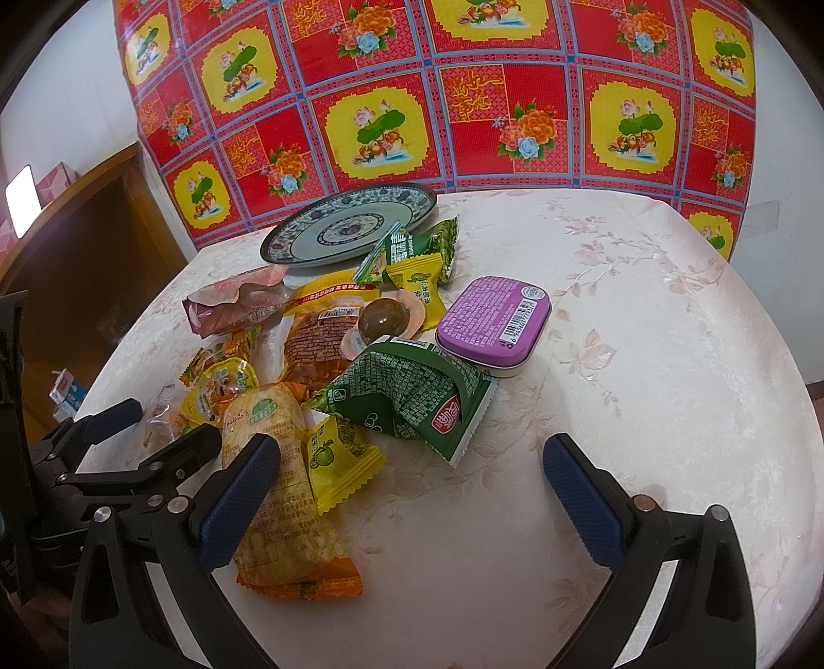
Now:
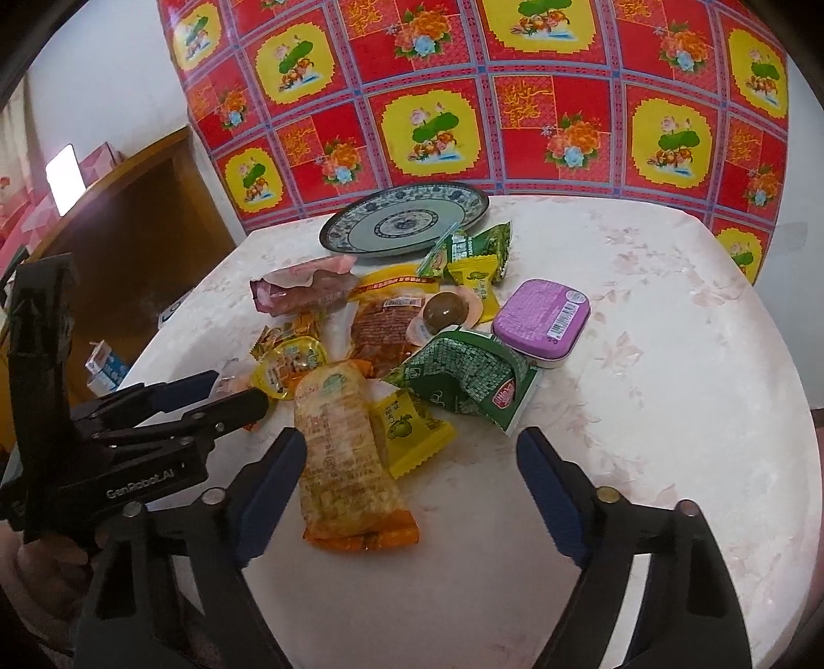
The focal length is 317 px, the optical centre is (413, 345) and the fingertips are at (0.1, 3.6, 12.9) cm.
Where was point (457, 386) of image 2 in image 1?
[391, 407]
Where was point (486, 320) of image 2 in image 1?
[430, 327]
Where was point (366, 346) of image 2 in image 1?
[299, 364]
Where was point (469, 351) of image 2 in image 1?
[401, 365]
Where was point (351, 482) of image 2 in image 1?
[282, 524]
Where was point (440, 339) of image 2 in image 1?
[366, 353]
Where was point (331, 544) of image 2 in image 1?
[266, 591]
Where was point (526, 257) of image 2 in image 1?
[477, 254]
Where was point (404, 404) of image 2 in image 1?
[329, 429]
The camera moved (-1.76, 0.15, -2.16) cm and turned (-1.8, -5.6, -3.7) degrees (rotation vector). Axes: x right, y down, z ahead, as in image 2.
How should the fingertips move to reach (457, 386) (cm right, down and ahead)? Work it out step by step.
Same point in image 1: (391, 407)
Lens distortion: small
Corrected for the turn = (391, 407) rotated by (1.8, 5.6, 3.7) degrees = (418, 396)
Parallax in x = 418 − 457 = -39 px
Pixels from centre = 418 − 413 = 5 px
Depth = (focal length × move right − pixels from centre × move ahead) / parallax = (317 × (-1.76) − 5 × (-2.16)) / (-39) = (-557.92 − (-10.8)) / (-39) = -547.12 / (-39) = 14.0 cm
Right of the camera = (x − centre x) × depth / focal length = (457 − 413) × 14.0 / 317 = 1.9 cm
Down from the camera = (y − centre y) × depth / focal length = (386 − 345) × 14.0 / 317 = 1.8 cm
From the fingertips = (right, down, depth) − fingertips = (1.9, 1.8, 14.0) − (0.1, 3.6, 12.9) = (1.8, -1.8, 1.1) cm
Between the fingers? no
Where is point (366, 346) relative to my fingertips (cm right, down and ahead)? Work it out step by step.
Same point in image 1: (299, 364)
Lens distortion: too large to triangulate
Estimated depth ≈ 19.0 cm
Right of the camera = (x − centre x) × depth / focal length = (366 − 413) × 19.0 / 317 = -2.8 cm
Down from the camera = (y − centre y) × depth / focal length = (346 − 345) × 19.0 / 317 = 0.1 cm
From the fingertips = (right, down, depth) − fingertips = (-2.8, 0.1, 19.0) − (0.1, 3.6, 12.9) = (-2.9, -3.5, 6.1) cm
Between the fingers? no
